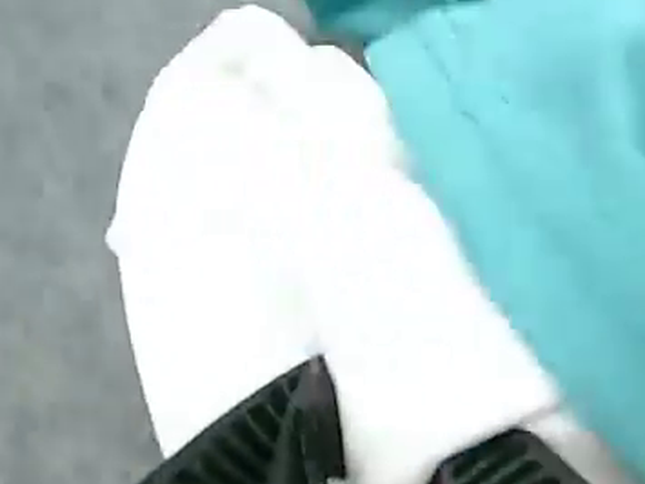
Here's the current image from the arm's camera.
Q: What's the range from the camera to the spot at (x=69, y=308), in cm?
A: 21.3
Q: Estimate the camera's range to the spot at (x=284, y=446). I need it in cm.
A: 11.0
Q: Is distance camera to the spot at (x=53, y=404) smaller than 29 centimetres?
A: Yep
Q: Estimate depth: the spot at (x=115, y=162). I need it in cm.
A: 21.7
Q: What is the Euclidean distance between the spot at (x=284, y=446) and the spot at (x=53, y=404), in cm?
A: 11.8
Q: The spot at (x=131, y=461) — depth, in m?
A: 0.207
